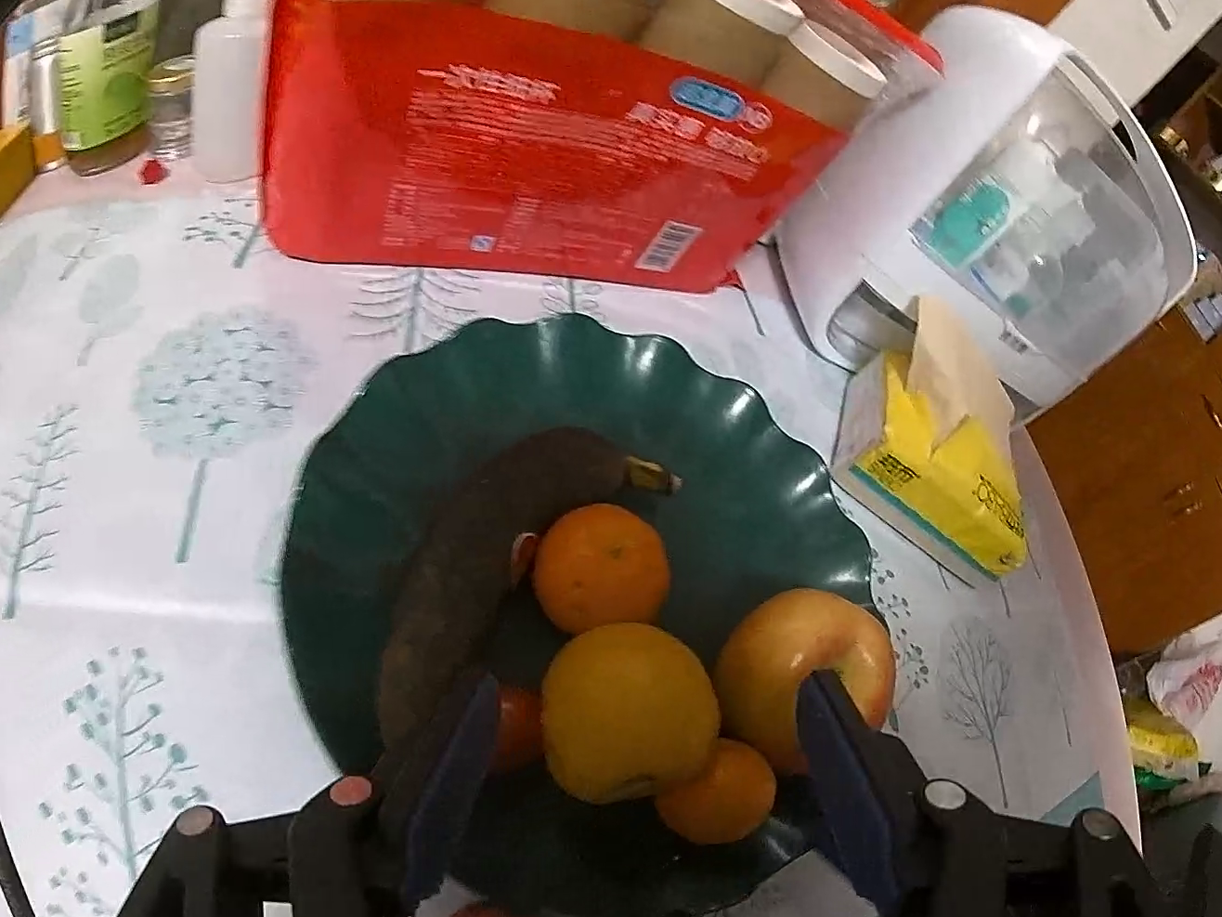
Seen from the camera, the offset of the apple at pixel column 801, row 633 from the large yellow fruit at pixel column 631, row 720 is 55 mm to the right, 18 mm up and 31 mm forward.
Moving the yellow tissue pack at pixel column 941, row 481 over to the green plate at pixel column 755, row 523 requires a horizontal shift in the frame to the left.
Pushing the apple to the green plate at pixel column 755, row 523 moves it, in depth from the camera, farther
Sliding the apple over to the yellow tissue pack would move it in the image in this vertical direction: up.
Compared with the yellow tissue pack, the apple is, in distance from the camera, closer.
